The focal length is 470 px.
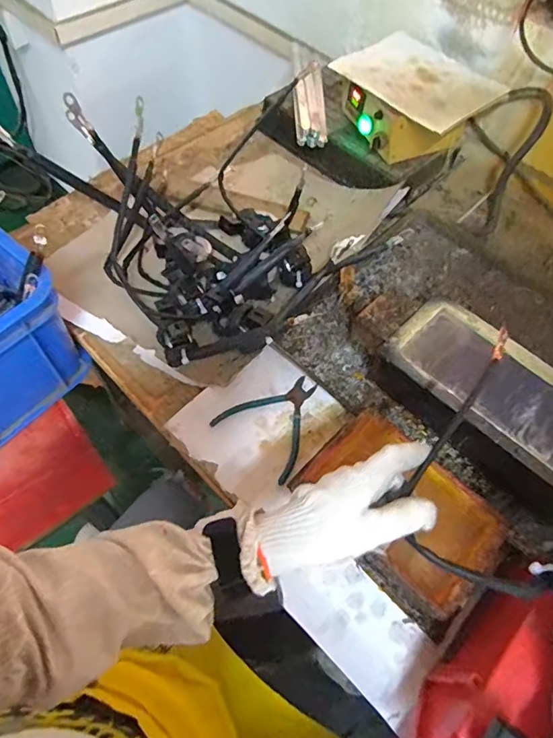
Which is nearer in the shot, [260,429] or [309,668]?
[260,429]

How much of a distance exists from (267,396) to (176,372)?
0.145m

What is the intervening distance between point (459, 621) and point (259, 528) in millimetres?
317

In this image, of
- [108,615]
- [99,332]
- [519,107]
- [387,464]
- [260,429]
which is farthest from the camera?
[519,107]

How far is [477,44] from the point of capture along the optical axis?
2.784 ft

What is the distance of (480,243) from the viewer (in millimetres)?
828

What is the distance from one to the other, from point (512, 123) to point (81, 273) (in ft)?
2.711

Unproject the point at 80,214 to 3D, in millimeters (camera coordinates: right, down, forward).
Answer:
(-348, -274, 839)

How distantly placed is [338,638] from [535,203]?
0.837 meters

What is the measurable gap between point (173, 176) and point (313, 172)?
270mm

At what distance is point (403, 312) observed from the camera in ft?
2.125

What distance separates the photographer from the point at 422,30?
937 mm

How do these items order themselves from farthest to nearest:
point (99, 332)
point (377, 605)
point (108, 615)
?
point (99, 332) > point (377, 605) > point (108, 615)

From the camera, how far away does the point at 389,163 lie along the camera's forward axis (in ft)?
2.811

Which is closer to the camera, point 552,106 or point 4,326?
point 4,326

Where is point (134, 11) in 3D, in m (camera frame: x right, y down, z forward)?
(-0.354, -0.893, 1.181)

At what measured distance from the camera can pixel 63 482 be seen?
0.663m

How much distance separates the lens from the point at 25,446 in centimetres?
68.6

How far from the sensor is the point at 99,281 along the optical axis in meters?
0.792

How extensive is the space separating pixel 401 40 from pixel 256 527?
0.954 m

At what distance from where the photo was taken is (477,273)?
0.790 m

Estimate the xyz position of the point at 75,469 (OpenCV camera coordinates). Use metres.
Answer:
(-0.286, 0.143, 0.672)

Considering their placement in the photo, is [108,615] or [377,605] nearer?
[108,615]
